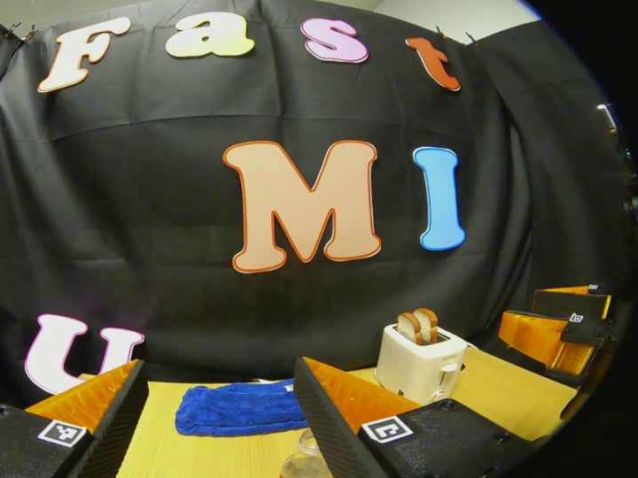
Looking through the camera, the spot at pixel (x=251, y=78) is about 57.8 cm away.
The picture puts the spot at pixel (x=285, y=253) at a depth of 61.9 cm.
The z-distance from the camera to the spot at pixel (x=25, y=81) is 34.5 cm.
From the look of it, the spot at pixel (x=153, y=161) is 51.5 cm from the camera.
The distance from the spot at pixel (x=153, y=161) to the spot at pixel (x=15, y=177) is 40.5 cm.
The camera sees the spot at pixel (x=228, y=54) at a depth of 55.4 cm.
